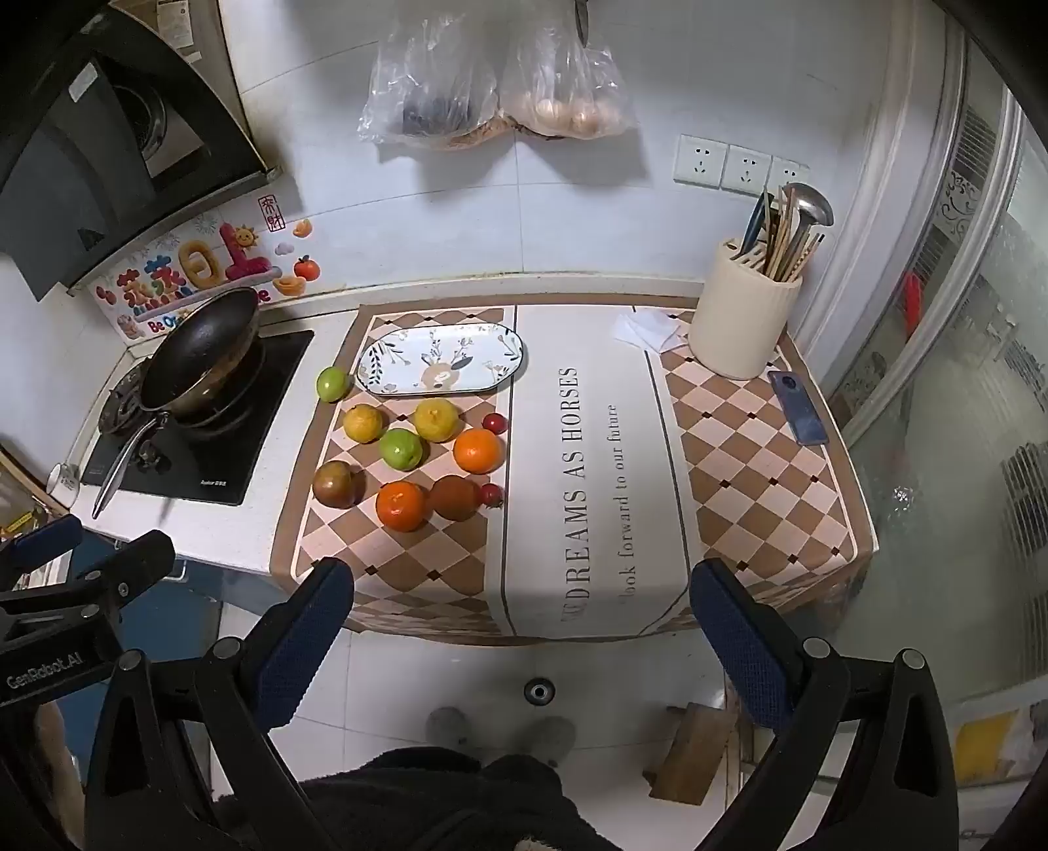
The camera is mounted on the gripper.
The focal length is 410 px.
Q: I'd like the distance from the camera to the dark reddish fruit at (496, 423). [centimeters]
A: 57 cm
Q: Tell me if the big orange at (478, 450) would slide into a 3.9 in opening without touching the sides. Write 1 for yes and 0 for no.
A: 1
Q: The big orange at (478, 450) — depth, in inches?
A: 20 in
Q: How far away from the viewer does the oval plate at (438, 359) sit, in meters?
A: 0.67 m
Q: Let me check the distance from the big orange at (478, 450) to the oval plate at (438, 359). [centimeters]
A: 23 cm
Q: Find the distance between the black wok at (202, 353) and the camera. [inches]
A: 25 in
